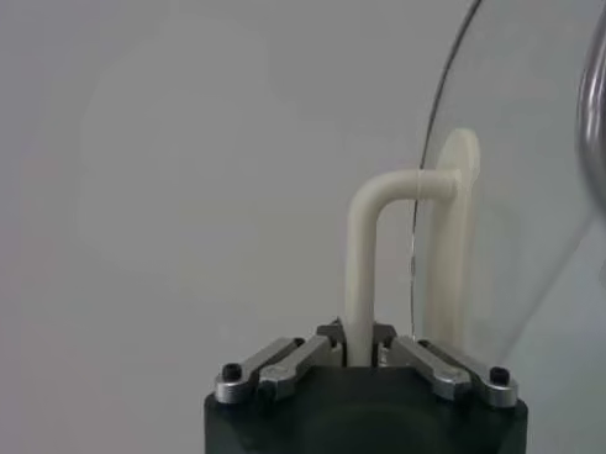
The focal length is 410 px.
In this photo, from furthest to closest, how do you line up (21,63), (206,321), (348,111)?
(206,321), (21,63), (348,111)

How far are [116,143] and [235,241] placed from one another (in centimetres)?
19.6

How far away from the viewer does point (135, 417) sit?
2.404 feet

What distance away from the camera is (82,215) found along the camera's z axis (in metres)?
0.595

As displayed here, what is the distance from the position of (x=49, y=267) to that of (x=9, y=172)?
0.146 meters

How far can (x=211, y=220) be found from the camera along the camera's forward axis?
57.1 centimetres

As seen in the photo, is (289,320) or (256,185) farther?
(289,320)

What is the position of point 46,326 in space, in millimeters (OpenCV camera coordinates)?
(-401, 156, 669)

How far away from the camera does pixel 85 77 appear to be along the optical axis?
0.517 metres

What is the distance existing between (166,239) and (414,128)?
1.222 ft

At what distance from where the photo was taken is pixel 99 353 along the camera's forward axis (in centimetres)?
68.8

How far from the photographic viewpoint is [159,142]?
53.7 centimetres

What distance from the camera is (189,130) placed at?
0.525m

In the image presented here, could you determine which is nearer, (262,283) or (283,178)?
(283,178)

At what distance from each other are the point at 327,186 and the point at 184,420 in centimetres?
49.6

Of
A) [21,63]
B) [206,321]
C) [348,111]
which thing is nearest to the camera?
[348,111]

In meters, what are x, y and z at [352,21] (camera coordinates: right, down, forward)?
(0.055, -0.228, 0.447)

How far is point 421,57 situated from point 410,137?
91 millimetres

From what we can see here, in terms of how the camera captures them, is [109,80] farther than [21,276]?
No

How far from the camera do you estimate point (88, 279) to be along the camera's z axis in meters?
0.639

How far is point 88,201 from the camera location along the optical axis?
585 millimetres

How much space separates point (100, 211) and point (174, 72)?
0.226 m

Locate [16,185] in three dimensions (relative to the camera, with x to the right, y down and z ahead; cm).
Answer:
(-39.0, -5.6, 58.7)
